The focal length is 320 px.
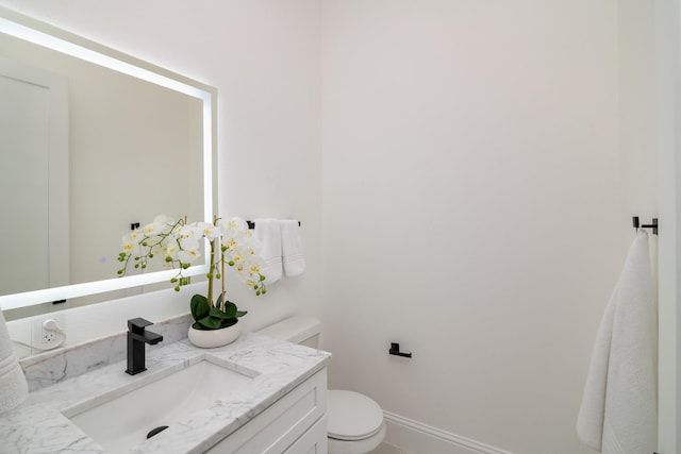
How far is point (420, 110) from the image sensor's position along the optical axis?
1.66 metres

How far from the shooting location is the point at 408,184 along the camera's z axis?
5.58 ft

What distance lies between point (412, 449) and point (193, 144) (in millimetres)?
1862

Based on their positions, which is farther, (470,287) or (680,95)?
(470,287)

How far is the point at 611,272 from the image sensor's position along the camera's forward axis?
50.5 inches

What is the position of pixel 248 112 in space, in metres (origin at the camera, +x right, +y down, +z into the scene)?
(-0.43, -0.54, 1.48)

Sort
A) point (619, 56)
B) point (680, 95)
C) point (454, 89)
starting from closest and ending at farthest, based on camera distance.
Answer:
point (680, 95), point (619, 56), point (454, 89)

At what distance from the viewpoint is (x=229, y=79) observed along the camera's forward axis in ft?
4.56

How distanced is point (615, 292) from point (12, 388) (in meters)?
1.56

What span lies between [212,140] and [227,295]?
65 centimetres

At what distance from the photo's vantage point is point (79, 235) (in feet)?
3.24

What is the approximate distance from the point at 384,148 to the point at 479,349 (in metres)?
1.14

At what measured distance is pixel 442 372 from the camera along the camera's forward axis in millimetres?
1626

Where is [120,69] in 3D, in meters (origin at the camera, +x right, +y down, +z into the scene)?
(-0.74, -0.53, 1.07)

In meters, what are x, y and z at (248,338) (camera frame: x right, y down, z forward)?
(-0.36, 0.44, 1.23)

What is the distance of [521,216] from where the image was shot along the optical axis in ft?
4.72

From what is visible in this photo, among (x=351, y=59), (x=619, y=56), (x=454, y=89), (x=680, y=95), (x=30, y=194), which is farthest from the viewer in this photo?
(x=351, y=59)

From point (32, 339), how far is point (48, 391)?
0.15 metres

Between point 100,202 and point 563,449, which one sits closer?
point 100,202

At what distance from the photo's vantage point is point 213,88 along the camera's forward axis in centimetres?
130

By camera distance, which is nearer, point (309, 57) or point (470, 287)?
point (470, 287)

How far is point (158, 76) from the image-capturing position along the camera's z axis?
115 cm

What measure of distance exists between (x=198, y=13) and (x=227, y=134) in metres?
0.47
